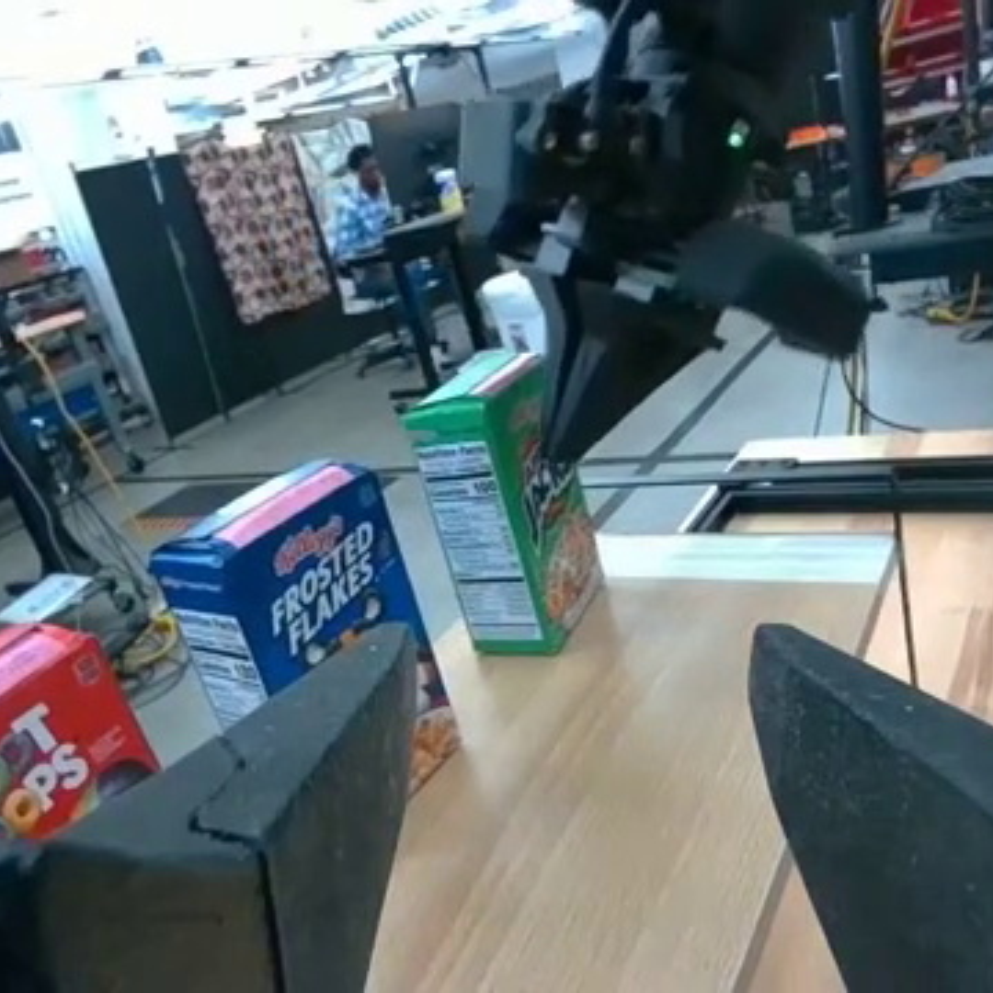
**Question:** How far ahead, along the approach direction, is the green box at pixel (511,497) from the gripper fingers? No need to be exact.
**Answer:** 10 inches

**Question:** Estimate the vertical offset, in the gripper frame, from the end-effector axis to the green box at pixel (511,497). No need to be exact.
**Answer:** 3 inches down

